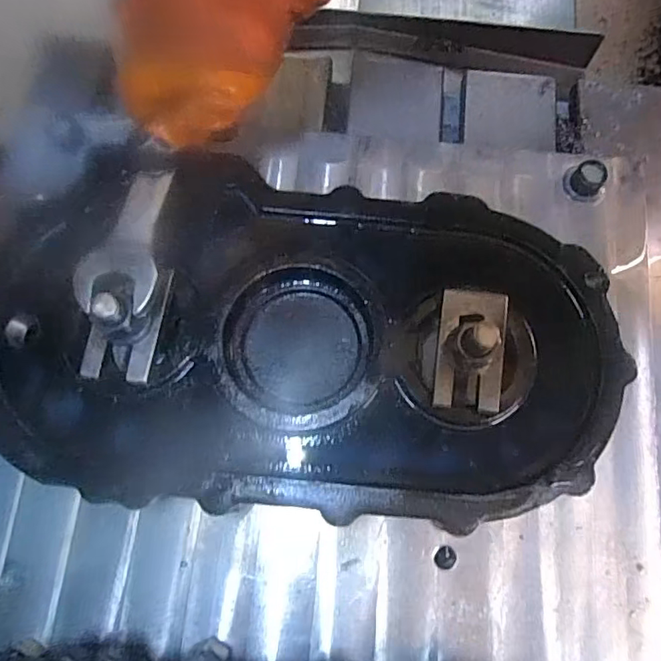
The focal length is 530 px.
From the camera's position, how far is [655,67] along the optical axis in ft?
3.238

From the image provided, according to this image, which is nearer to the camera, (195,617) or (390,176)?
(195,617)

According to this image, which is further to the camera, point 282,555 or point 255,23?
point 282,555

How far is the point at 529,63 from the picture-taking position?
0.603 m

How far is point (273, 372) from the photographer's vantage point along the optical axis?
1.134 ft

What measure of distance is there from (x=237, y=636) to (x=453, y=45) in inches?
23.68

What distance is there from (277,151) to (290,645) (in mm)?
344

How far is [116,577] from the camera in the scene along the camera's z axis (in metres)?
0.350

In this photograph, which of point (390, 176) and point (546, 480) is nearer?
point (546, 480)

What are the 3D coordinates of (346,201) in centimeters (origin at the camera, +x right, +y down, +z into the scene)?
(1.1, -8.6, 35.6)

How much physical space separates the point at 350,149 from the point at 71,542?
1.133 feet

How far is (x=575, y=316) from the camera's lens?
1.080 feet

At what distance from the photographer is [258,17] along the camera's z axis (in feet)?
0.940

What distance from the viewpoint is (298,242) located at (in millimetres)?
352

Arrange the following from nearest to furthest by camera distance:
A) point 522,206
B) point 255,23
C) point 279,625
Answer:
point 255,23 → point 279,625 → point 522,206

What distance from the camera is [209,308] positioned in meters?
0.346

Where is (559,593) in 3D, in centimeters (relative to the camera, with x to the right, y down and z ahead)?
(14.7, 16.8, 32.8)

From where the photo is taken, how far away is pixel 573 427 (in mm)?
312

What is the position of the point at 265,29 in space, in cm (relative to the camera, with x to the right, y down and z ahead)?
(-3.5, -16.3, 29.1)

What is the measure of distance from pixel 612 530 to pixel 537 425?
0.097 m

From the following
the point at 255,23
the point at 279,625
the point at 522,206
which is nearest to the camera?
the point at 255,23

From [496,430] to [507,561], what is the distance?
9.1 cm

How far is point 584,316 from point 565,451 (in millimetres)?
87
